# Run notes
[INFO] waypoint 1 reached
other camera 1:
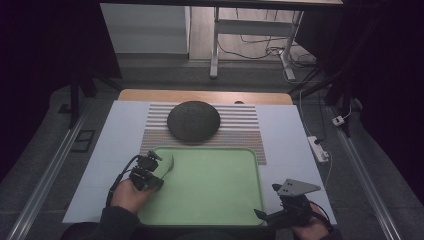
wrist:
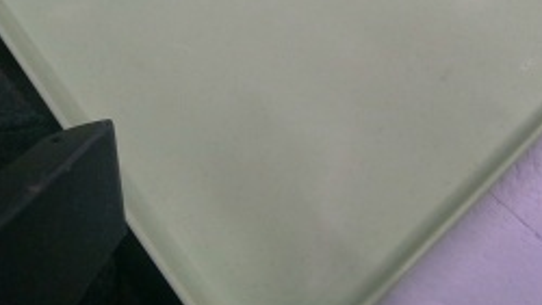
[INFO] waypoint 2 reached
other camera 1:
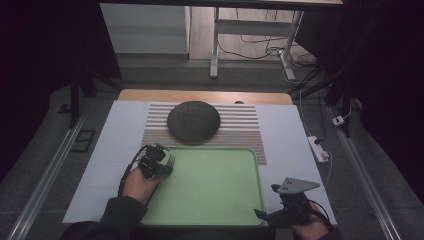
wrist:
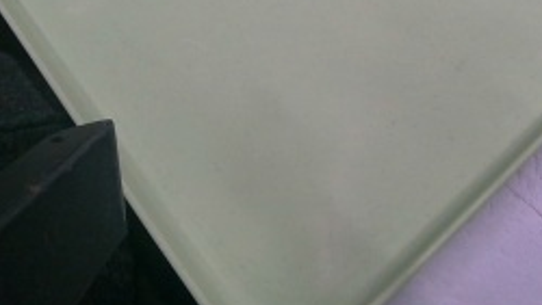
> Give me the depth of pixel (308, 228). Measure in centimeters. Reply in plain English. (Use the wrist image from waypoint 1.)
As far as I can tell, pixel (308, 228) is 18.1 cm from the camera.
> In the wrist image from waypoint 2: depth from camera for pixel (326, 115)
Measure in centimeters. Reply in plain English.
The estimated depth of pixel (326, 115) from the camera is 19.7 cm.
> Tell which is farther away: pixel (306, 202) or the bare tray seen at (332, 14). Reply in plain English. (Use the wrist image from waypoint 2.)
Of pixel (306, 202) and the bare tray seen at (332, 14), the one farther from the camera is the bare tray seen at (332, 14).
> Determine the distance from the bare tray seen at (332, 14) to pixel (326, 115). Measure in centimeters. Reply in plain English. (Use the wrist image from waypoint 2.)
The vector from the bare tray seen at (332, 14) to pixel (326, 115) has a length of 5.5 cm.
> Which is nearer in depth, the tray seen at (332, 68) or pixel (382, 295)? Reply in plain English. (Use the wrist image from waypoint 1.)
When the tray seen at (332, 68) and pixel (382, 295) are compared by distance to the camera, the closer is pixel (382, 295).
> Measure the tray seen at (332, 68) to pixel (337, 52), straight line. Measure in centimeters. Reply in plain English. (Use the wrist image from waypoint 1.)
From the tray seen at (332, 68) to pixel (337, 52) it is 0.9 cm.
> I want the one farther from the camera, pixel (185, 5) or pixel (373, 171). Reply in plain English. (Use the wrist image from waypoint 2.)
Depth comparison of pixel (185, 5) and pixel (373, 171): the farther is pixel (185, 5).
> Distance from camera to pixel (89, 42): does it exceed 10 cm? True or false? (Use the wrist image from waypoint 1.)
True
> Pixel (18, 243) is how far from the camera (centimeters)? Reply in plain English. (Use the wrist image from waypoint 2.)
Seen from the camera, pixel (18, 243) lies at a depth of 6.4 cm.
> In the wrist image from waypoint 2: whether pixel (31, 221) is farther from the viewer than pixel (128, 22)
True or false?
False
